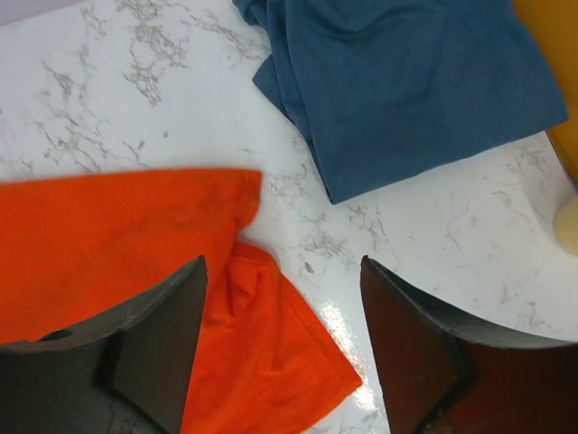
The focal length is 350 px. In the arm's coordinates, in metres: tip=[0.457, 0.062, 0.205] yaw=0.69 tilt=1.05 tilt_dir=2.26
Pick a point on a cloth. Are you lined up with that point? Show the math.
Cloth: at (396, 89)
Going straight down, the gripper lands at: (284, 276)
Gap right in the picture ≈ 0.110 m
Gap up in the picture ≈ 0.177 m
Picture right, in the arm's axes = (cos(yaw), sin(yaw)) = (cos(0.69), sin(0.69)) = (0.771, 0.637)
Picture up, in the arm's axes = (-sin(yaw), cos(yaw)) = (-0.637, 0.771)
Move = gap right × picture right + gap up × picture up = 0.110 × (0.771, 0.637) + 0.177 × (-0.637, 0.771) = (-0.028, 0.207) m
New position = tip + move = (0.457, 0.062) + (-0.028, 0.207) = (0.429, 0.269) m
Length of the move = √((-0.028)² + 0.207²) = 0.209 m
Lined up (within 0.02 m)? 0.209 ≥ 0.02, so no
